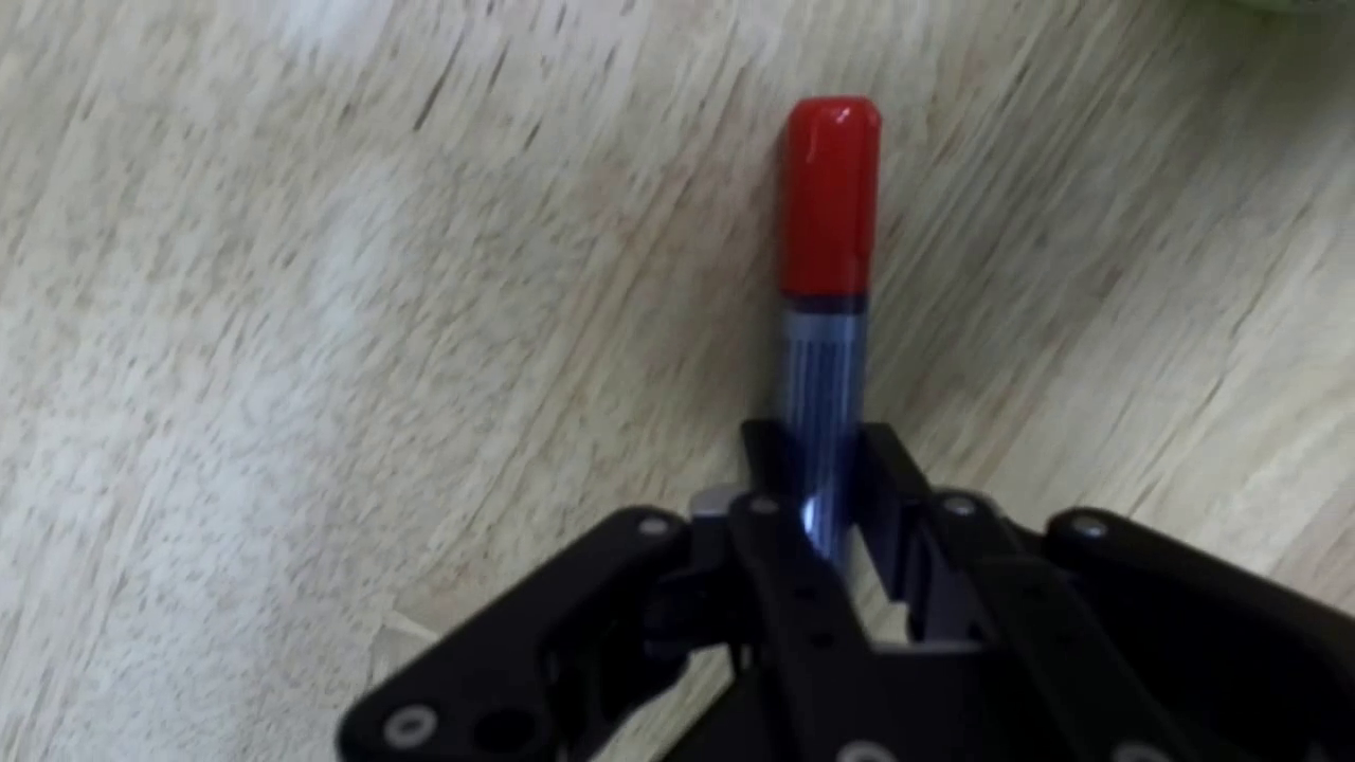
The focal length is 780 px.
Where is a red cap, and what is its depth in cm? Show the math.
Position in the image: (834, 123)
Endpoints: (824, 295), (835, 97)
Apparent span = √((835 − 824)² + (295 − 97)²) = 198 px
Actual span ≈ 3.7 cm
Depth = focal length × actual span ÷ apparent span = 780 × 3.7 ÷ 198 = 14.6 cm
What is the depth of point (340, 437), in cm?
16.1
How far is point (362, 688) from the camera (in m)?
0.180
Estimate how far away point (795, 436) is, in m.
0.160
